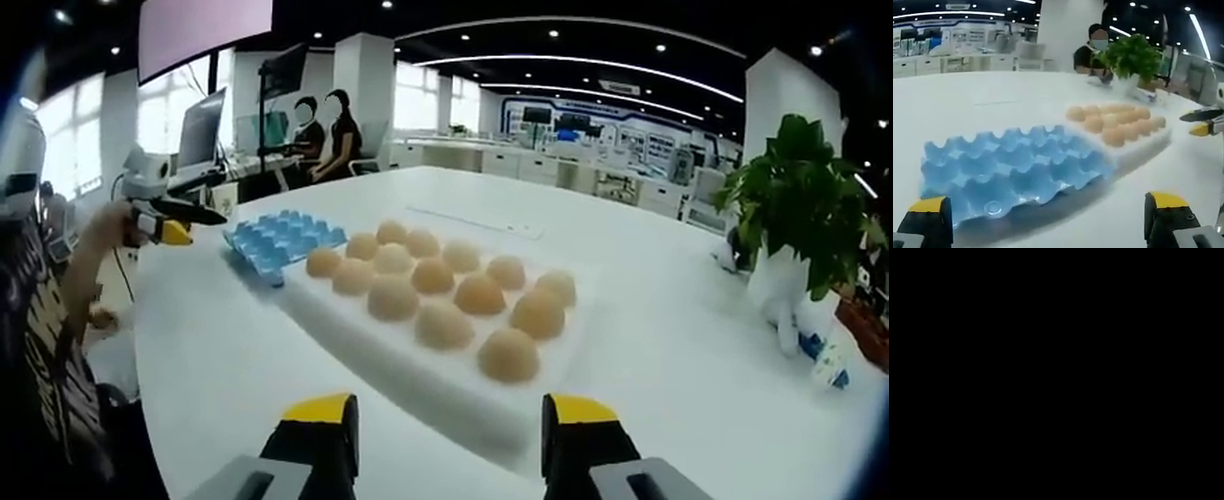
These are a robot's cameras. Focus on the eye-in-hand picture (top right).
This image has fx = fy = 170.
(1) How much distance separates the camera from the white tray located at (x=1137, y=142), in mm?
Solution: 304 millimetres
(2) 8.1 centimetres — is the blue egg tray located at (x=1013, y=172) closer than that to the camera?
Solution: no
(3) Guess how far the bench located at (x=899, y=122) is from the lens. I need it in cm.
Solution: 27.9 centimetres
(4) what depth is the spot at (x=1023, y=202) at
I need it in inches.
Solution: 5.7 inches
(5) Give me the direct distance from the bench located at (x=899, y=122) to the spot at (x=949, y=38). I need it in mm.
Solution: 5830 millimetres
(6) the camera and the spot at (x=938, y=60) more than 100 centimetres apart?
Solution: yes
